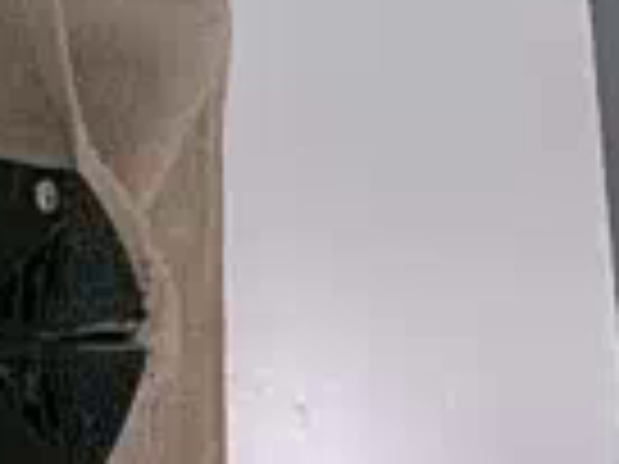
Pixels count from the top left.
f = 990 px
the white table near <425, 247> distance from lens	508 millimetres
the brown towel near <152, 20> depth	408 millimetres
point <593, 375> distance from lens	585 millimetres
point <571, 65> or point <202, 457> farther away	Point <571, 65>
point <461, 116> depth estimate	533 millimetres
